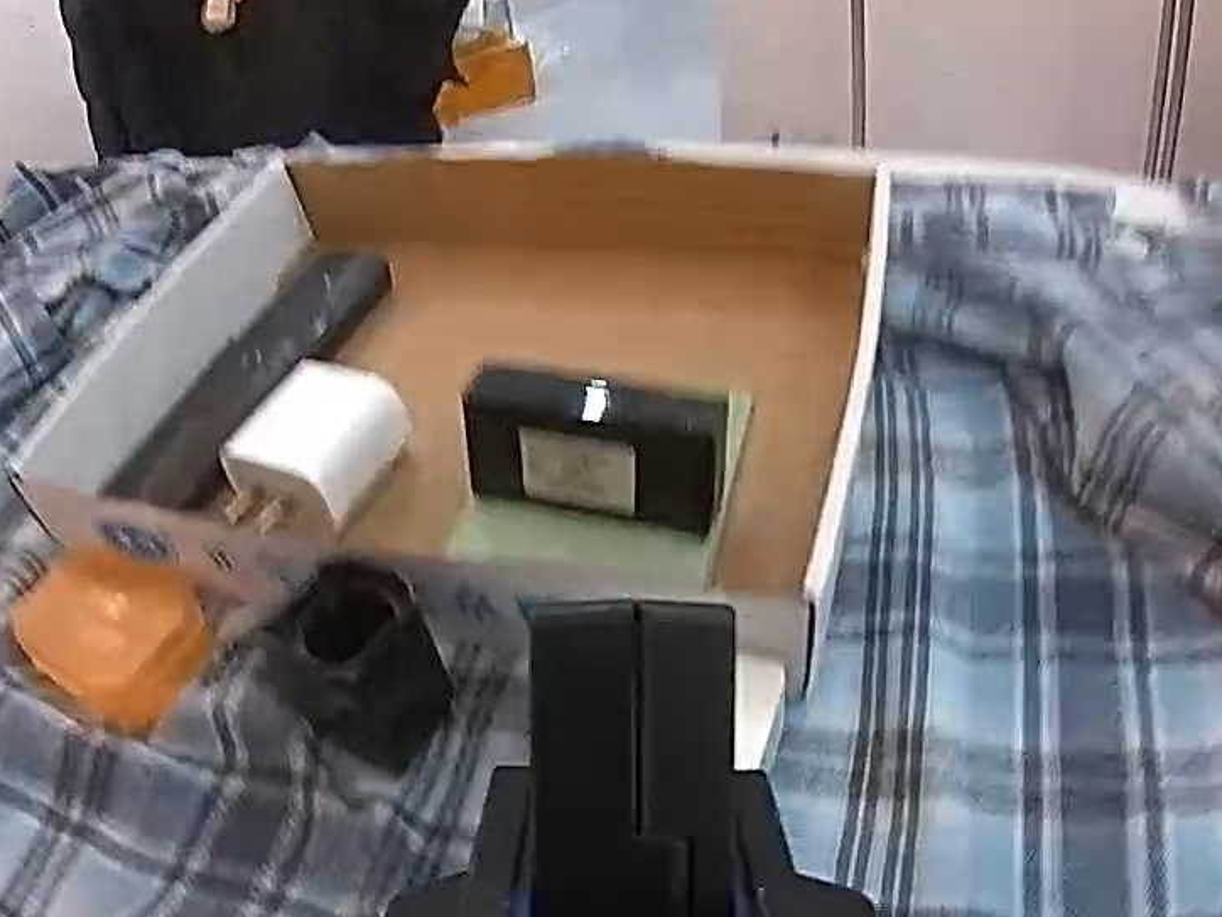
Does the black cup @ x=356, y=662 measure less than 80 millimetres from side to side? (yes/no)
Yes

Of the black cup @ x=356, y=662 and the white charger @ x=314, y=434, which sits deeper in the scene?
white charger

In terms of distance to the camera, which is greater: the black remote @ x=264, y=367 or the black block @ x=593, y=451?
black remote

